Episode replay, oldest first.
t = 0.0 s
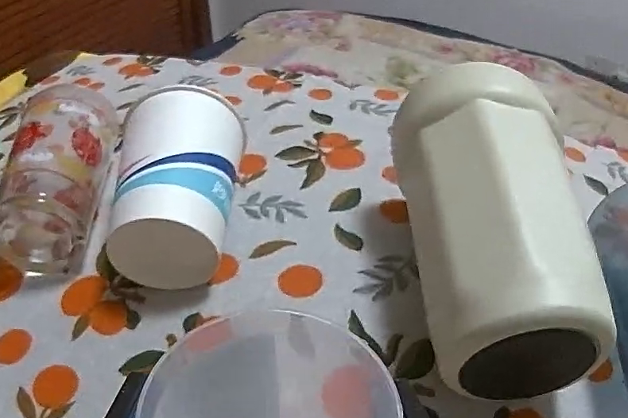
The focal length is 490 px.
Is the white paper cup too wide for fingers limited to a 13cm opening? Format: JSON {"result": false}
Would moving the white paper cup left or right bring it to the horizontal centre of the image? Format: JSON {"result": "right"}
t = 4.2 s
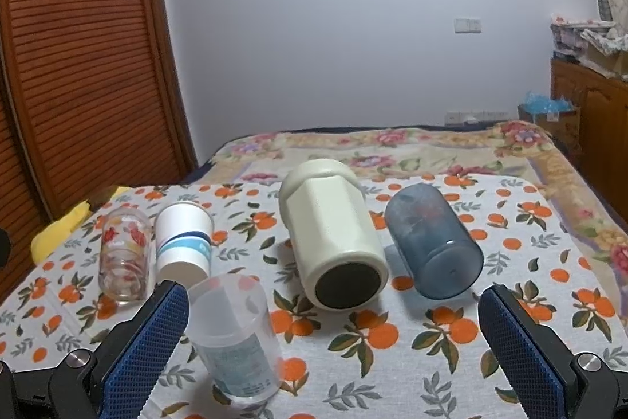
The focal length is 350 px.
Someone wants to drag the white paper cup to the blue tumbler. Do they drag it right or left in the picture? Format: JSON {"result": "right"}
